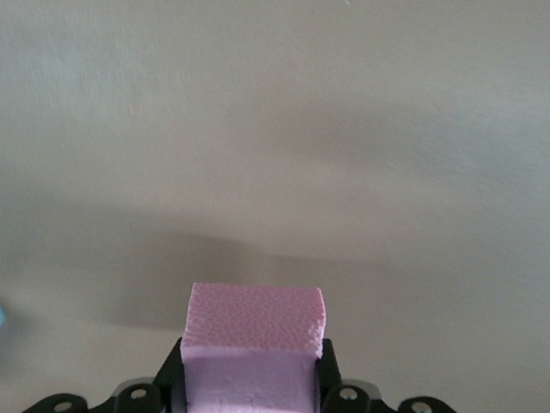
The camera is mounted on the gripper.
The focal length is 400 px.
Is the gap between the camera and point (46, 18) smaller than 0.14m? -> no
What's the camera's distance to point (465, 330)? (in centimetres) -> 26.5
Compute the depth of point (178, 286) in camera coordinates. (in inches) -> 10.0
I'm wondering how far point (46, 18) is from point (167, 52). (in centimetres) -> 6.5
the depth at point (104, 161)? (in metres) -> 0.234
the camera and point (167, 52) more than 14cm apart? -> yes
